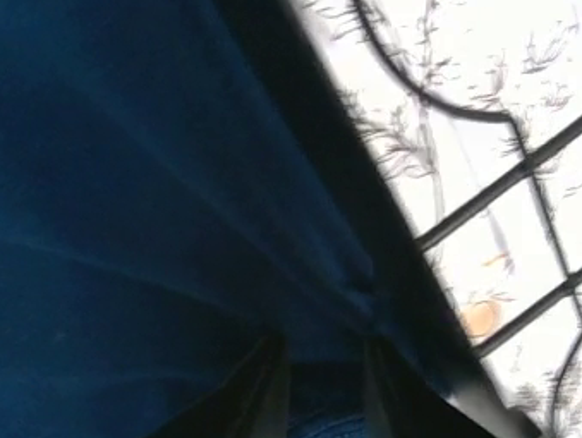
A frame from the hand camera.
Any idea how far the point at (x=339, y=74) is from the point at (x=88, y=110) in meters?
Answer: 0.047m
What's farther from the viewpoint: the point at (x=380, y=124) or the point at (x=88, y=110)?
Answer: the point at (x=380, y=124)
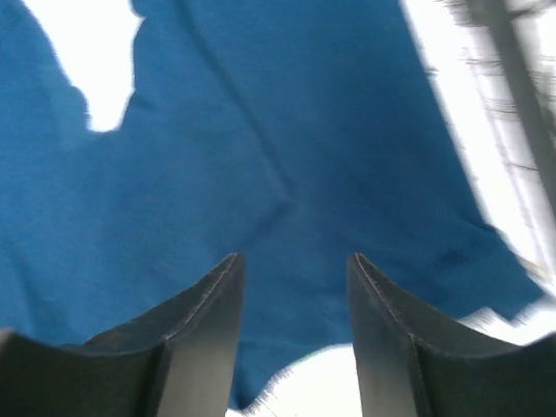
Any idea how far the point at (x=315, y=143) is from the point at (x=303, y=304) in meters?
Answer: 0.086m
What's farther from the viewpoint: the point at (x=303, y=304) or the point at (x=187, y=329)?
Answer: the point at (x=303, y=304)
